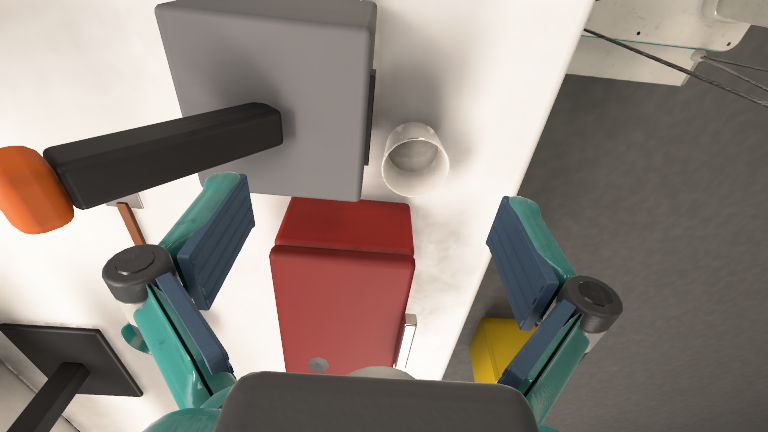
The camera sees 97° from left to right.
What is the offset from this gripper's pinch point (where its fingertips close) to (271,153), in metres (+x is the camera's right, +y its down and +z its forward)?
(-0.080, -0.044, 0.118)

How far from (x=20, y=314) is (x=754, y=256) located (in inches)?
101.06

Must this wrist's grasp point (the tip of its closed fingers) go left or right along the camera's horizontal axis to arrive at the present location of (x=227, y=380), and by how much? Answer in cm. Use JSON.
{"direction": "left", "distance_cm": 3.1}

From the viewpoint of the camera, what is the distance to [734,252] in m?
1.565

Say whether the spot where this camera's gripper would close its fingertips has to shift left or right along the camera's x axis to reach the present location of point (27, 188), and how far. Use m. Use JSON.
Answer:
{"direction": "left", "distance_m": 0.145}

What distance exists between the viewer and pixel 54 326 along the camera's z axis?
2.095ft

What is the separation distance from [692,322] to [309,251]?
241.3 cm

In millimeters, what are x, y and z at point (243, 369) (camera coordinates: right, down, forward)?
(-303, 331, 734)

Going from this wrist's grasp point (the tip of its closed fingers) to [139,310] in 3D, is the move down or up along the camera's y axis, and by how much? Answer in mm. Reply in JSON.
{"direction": "down", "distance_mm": 27}

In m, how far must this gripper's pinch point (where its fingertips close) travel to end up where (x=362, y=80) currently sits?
0.122

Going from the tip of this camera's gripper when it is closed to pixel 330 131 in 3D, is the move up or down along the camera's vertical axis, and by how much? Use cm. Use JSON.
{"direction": "up", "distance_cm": 5.8}

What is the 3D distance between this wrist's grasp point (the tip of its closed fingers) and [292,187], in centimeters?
15.4

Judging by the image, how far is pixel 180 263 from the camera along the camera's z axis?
0.305 feet

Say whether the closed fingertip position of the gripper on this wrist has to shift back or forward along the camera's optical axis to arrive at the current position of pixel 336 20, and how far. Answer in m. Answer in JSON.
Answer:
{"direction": "forward", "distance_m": 0.078}

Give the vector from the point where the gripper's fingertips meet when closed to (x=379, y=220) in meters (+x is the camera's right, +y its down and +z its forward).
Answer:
(-0.002, 0.008, 0.286)

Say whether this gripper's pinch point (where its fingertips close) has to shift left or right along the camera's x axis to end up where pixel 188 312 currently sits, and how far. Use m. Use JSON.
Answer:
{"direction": "left", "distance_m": 0.041}

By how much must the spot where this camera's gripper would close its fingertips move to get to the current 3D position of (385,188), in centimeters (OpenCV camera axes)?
(0.6, -3.4, 31.4)

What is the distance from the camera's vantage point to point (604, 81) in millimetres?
1108

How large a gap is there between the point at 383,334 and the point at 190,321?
0.391 metres

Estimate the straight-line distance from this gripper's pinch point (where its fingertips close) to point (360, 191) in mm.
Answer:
143
